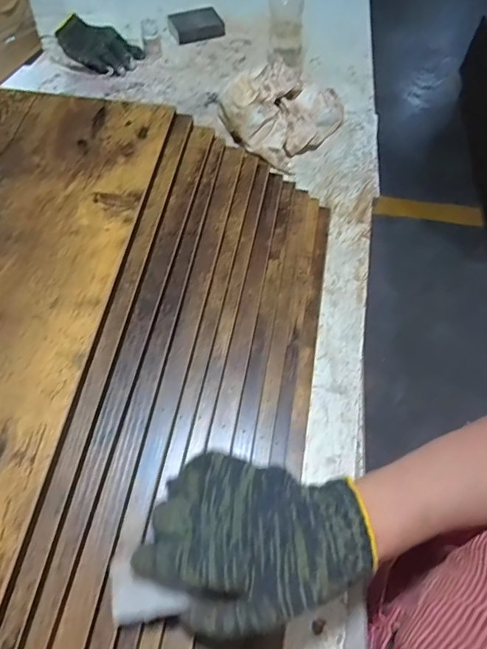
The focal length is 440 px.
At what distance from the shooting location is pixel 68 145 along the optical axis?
46.2cm

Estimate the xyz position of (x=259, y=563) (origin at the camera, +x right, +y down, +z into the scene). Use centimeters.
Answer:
(0.9, 14.2, 26.2)

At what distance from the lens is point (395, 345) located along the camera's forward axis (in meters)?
1.372

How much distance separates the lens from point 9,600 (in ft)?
0.854

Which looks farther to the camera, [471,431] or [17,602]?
[471,431]

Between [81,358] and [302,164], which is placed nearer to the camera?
[81,358]

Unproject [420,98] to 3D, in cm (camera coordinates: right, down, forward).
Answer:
(88.8, -113.7, 221.4)

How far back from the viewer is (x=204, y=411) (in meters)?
0.391

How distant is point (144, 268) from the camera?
40.5 cm

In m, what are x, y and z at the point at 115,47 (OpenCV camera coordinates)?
(-0.240, -0.518, 0.824)

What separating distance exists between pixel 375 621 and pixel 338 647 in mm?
69

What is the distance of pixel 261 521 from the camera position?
0.270 m

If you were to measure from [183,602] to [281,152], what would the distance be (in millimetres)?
575

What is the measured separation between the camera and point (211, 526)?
0.877 ft

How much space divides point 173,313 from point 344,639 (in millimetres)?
316

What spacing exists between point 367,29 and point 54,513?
1.051m

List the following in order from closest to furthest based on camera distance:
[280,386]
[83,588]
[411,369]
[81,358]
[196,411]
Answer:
[83,588], [81,358], [196,411], [280,386], [411,369]

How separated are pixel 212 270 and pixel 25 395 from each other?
0.689 ft

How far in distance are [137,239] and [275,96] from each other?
0.406m

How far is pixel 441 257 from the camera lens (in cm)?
157.8

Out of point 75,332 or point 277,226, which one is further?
point 277,226

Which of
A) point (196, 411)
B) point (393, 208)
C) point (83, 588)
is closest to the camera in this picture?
point (83, 588)

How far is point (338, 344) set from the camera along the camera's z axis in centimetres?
51.8
